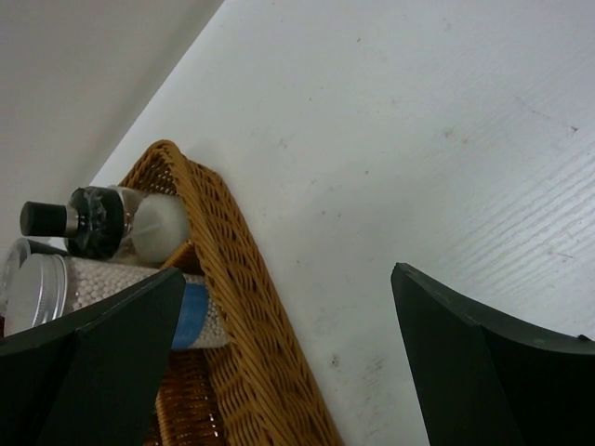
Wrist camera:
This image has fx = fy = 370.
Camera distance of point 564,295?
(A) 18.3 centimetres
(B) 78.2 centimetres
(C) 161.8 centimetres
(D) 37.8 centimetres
A
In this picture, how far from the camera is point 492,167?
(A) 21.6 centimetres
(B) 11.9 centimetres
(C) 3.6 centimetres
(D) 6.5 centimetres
A
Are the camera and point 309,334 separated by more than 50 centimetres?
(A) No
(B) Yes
A
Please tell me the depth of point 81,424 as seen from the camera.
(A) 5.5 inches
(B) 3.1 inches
B
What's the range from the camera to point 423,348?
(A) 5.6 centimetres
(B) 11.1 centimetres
B
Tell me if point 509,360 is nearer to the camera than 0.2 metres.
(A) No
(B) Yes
B
